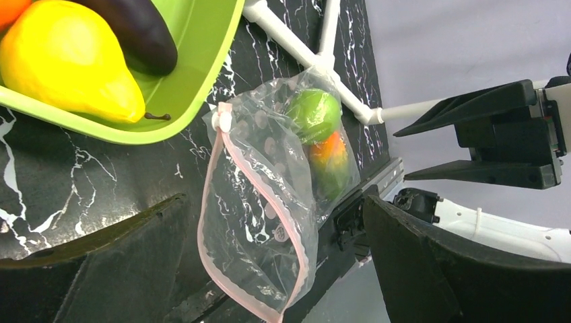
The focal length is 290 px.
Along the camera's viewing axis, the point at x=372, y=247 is 0.133 m out.
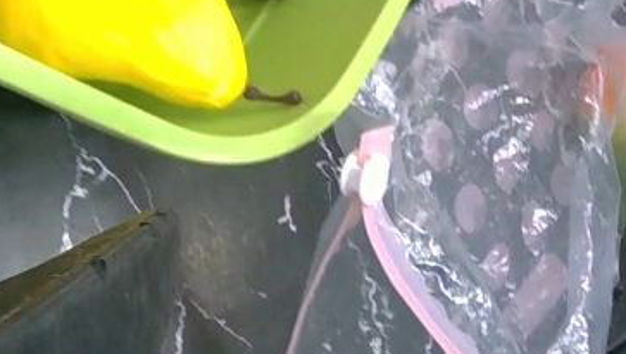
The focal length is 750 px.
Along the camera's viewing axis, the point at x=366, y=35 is 0.261 m out.
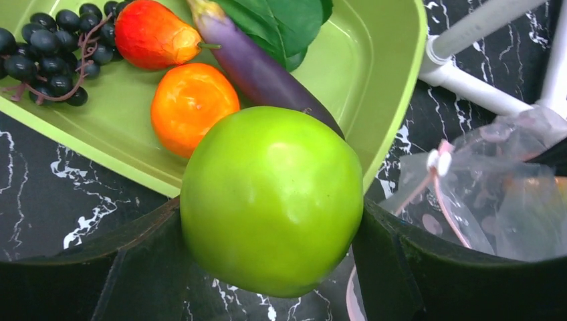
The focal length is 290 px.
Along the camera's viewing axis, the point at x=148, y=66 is 0.253 m out.
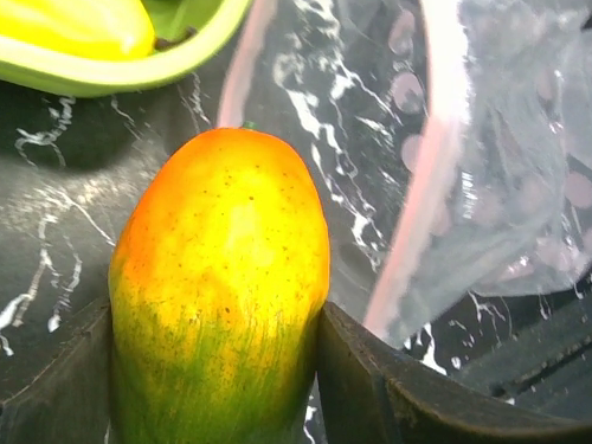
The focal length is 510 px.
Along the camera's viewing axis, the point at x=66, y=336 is 0.103 m out.
